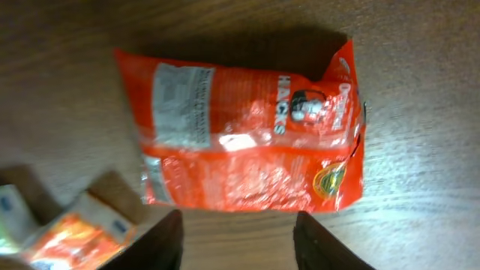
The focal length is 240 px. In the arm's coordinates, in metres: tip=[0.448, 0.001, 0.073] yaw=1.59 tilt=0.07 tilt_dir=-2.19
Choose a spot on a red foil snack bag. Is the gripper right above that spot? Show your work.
Red foil snack bag: pixel (250, 133)
Going straight down, the gripper lands at: (242, 164)
Offset right in the picture ~ 0.004 m
Offset up in the picture ~ 0.020 m
Picture right, in the arm's axes = (cos(yaw), sin(yaw)) = (cos(1.59), sin(1.59)) = (-0.019, 1.000)
Picture up, in the arm's axes = (-sin(yaw), cos(yaw)) = (-1.000, -0.019)
Move = offset right * picture right + offset up * picture up = 0.004 * (-0.019, 1.000) + 0.020 * (-1.000, -0.019) = (-0.020, 0.004) m
New position = tip + move = (0.448, 0.001) + (-0.020, 0.004) = (0.428, 0.005) m
Length of the move = sqrt((-0.020)**2 + 0.004**2) = 0.02040 m
Lined up (within 0.02 m)? 0.02040 >= 0.02, so no
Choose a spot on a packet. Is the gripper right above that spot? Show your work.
Packet: pixel (88, 235)
Going straight down, the gripper lands at: (242, 164)
Offset right in the picture ~ -0.116 m
Offset up in the picture ~ -0.072 m
Picture right, in the arm's axes = (cos(yaw), sin(yaw)) = (cos(1.59), sin(1.59)) = (-0.019, 1.000)
Picture up, in the arm's axes = (-sin(yaw), cos(yaw)) = (-1.000, -0.019)
Move = offset right * picture right + offset up * picture up = -0.116 * (-0.019, 1.000) + (-0.072) * (-1.000, -0.019) = (0.074, -0.115) m
New position = tip + move = (0.448, 0.001) + (0.074, -0.115) = (0.522, -0.114) m
Length of the move = sqrt(0.074**2 + (-0.115)**2) = 0.137 m
Lined up (within 0.02 m)? 0.137 >= 0.02, so no
